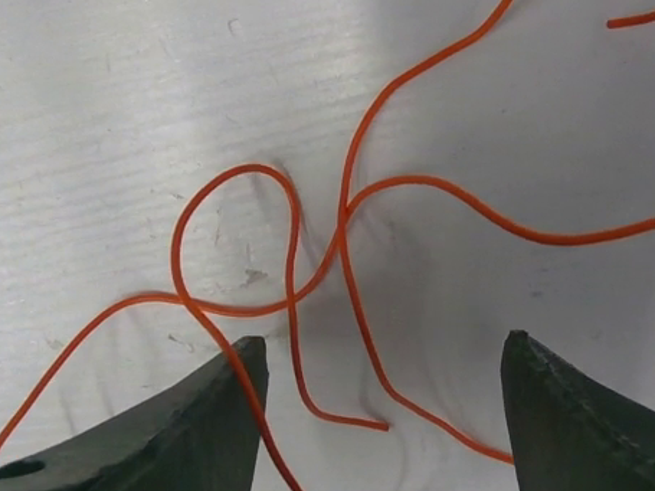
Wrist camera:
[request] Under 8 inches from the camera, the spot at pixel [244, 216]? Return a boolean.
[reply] True
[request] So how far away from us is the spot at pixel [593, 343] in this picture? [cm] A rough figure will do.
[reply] Estimated at 15 centimetres.
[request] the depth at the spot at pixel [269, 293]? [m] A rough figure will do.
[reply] Estimated at 0.16 metres.
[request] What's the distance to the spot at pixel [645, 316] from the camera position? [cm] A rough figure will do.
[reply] It's roughly 15 centimetres from the lens.
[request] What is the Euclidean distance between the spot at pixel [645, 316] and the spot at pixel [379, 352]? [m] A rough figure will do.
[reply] 0.07 metres or so.
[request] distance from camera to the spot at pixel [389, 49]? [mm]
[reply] About 137 millimetres.
